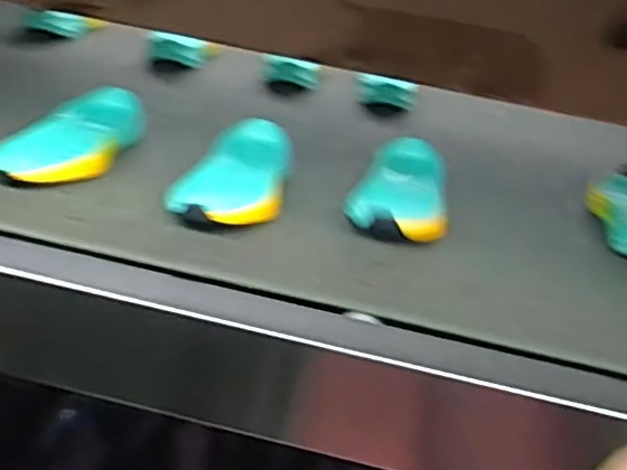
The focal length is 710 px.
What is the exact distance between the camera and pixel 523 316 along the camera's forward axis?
571mm

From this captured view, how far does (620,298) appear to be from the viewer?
70.0 centimetres

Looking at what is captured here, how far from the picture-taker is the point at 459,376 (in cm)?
48.7

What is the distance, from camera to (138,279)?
1.747 ft

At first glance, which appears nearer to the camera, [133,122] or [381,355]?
[381,355]

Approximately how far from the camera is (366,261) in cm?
61.4

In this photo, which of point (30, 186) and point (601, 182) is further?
point (601, 182)

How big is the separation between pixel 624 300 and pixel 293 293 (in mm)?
347

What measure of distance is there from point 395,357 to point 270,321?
9.2 cm

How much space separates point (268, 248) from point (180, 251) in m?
0.075

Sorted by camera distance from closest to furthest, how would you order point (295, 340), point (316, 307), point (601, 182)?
point (295, 340)
point (316, 307)
point (601, 182)

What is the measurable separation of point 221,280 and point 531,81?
1.097ft

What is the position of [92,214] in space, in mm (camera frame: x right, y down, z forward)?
(-189, -18, 611)

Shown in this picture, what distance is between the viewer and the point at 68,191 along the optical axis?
25.19 inches

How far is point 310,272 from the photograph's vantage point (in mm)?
596

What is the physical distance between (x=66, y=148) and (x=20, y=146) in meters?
0.040

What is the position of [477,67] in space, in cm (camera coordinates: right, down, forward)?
(6.7, -6.8, 28.6)

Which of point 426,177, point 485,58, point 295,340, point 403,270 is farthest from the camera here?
point 426,177

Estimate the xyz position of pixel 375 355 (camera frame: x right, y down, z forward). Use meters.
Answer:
(0.043, 0.083, 0.495)

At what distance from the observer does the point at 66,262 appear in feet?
1.788

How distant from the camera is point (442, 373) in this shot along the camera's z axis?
48.6cm

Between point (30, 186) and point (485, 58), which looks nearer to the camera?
point (485, 58)
